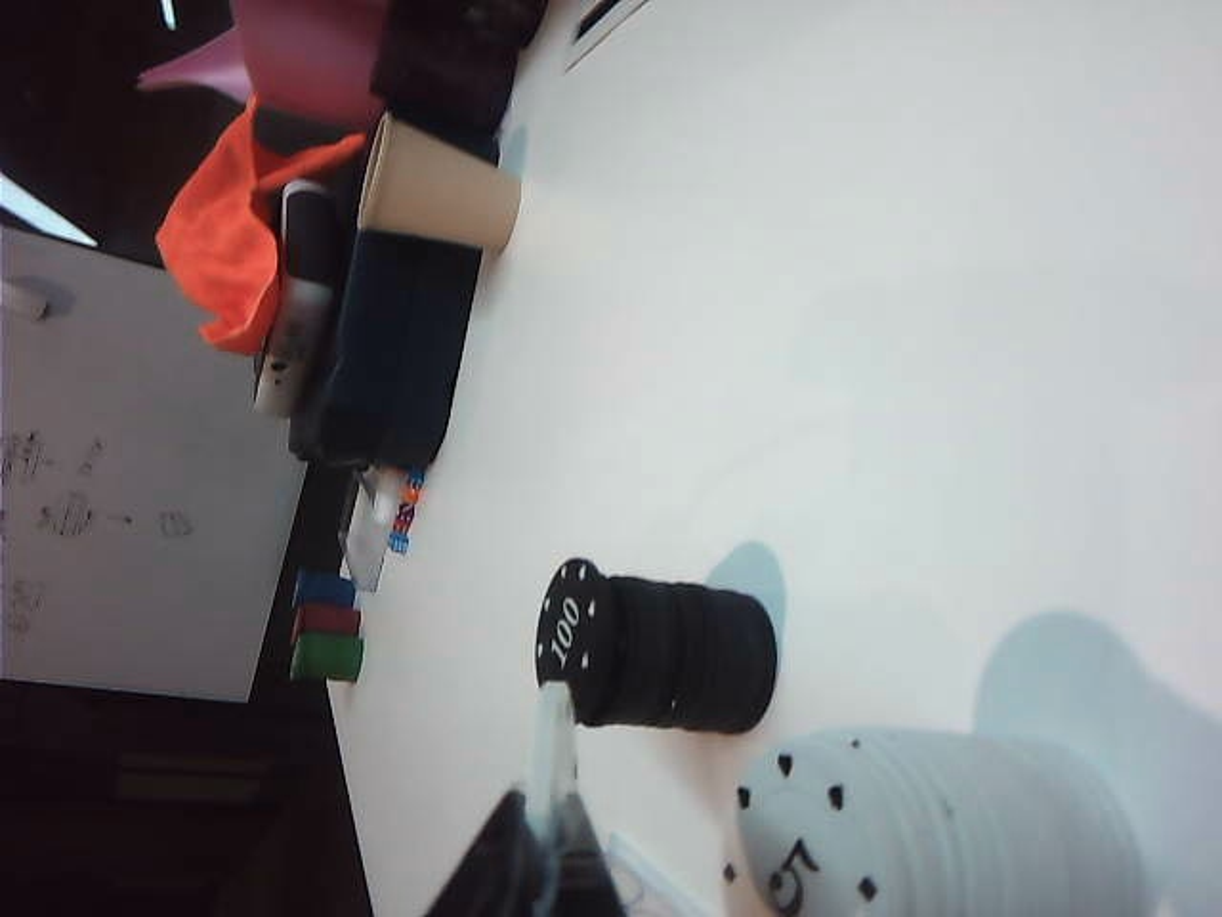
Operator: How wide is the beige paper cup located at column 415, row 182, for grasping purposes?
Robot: 0.056 m.
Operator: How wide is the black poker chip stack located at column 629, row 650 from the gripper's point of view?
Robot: 0.036 m.
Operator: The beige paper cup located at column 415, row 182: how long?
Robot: 0.096 m.
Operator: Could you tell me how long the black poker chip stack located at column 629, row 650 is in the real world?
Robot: 0.062 m.
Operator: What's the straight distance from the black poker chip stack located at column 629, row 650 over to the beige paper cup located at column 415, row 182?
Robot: 0.415 m.
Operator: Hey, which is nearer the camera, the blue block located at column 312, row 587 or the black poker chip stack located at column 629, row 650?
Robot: The black poker chip stack.
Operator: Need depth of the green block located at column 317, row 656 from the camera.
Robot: 0.705 m.
